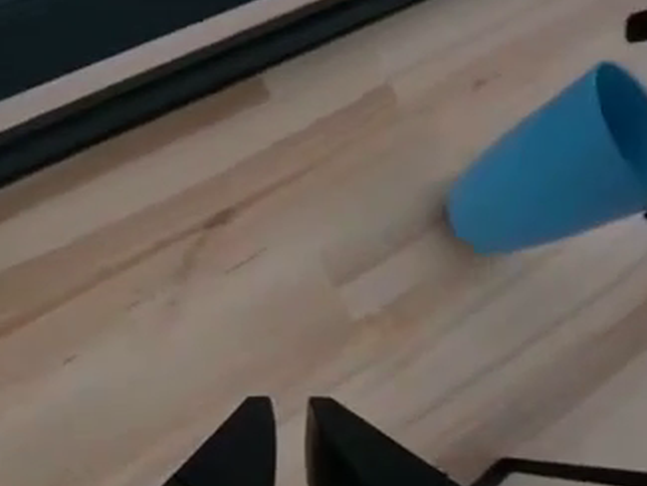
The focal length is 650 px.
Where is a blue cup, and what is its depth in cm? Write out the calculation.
Location: (568, 174)
Edge pixels: (522, 123), (597, 226)
Span in pixels = √((597 - 522)² + (226 - 123)²) = 127 px
True span ≈ 6.6 cm
Depth = focal length × true span / span in pixels = 650 × 6.6 / 127 = 33.8 cm
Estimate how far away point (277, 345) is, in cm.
36.0
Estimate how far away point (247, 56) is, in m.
0.373
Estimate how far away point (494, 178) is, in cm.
35.5
